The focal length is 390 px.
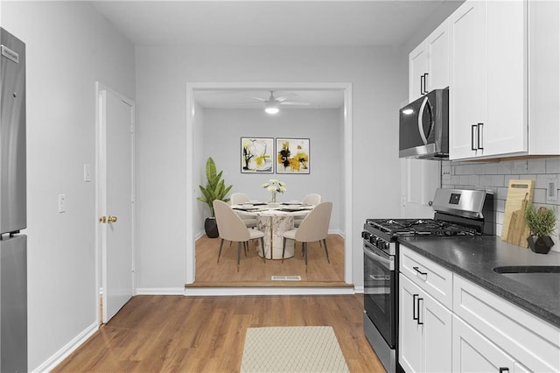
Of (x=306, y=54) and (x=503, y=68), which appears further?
(x=306, y=54)

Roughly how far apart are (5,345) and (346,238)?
3.35 metres

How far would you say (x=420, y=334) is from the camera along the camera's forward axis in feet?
6.67

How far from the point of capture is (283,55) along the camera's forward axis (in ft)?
13.4

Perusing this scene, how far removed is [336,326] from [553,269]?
1.93 metres

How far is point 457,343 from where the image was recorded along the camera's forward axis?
165 centimetres

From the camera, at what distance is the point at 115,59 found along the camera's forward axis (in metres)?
3.62

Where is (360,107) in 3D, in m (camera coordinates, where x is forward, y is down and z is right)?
(4.11, -0.83, 0.84)

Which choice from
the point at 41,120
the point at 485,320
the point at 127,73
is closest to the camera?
the point at 485,320

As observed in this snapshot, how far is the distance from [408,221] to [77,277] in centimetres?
250

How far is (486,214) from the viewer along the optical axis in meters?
2.46

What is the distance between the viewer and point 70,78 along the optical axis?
282 cm

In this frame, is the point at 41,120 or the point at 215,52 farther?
the point at 215,52

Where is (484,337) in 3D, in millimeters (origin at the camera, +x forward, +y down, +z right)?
(1433, 549, 743)

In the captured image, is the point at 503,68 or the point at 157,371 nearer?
the point at 503,68

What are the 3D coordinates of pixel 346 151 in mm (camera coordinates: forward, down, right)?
(4156, -365, 697)

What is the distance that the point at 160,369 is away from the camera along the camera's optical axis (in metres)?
2.53

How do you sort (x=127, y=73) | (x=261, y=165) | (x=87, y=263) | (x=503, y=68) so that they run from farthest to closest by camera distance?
(x=261, y=165) > (x=127, y=73) > (x=87, y=263) > (x=503, y=68)

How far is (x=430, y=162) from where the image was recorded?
331cm

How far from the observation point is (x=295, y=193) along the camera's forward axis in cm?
790

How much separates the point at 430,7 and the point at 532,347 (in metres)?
2.84

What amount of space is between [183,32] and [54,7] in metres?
1.29

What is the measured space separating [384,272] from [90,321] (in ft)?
7.59
